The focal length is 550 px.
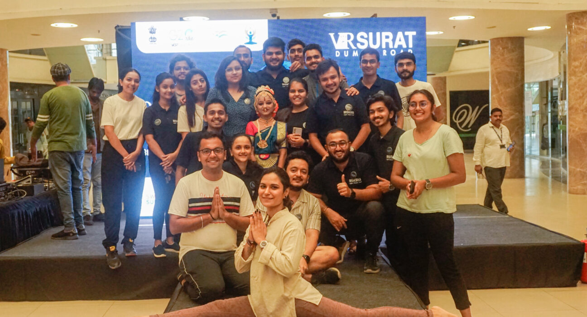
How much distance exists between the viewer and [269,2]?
8.06 meters

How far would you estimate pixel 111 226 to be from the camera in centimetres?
452

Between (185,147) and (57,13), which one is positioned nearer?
(185,147)

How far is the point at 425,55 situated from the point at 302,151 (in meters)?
3.05

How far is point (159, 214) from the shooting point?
182 inches

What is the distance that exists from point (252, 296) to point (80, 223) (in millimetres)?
3313

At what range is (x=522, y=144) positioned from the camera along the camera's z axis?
1210 cm

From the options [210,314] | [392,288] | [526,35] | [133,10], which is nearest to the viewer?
[210,314]

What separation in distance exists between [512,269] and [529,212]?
353 cm

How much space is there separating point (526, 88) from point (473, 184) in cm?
994

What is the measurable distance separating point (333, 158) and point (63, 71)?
2.85 metres

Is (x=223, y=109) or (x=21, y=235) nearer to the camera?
(x=223, y=109)

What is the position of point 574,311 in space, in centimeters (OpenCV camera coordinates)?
(208, 113, 409)

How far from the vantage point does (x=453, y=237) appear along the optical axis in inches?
140

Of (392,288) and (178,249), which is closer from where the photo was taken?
(392,288)

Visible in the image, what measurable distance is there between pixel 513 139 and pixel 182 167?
30.9ft

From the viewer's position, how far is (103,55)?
1702 cm

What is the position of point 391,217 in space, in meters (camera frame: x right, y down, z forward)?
(0.77, 0.46, 4.32)

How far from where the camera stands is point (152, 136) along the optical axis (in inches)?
180

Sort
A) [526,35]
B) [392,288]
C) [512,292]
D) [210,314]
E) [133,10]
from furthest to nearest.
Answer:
[526,35]
[133,10]
[512,292]
[392,288]
[210,314]

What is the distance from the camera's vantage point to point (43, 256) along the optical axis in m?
4.68

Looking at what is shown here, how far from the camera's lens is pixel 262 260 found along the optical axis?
281cm

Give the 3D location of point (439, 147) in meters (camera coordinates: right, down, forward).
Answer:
(0.93, -0.07, 3.52)
